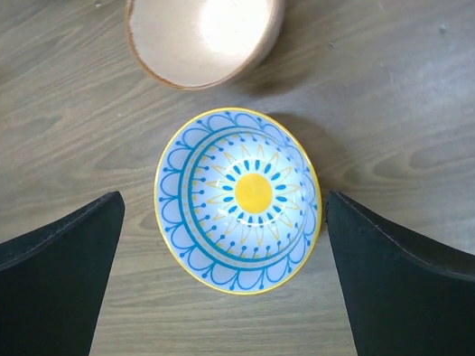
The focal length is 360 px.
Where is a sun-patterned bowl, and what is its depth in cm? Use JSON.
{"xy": [237, 194], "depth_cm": 27.9}
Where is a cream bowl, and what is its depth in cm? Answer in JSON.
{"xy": [205, 6], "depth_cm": 28.1}
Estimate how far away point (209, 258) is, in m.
0.257
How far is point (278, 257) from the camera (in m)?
0.241
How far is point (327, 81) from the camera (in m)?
0.257
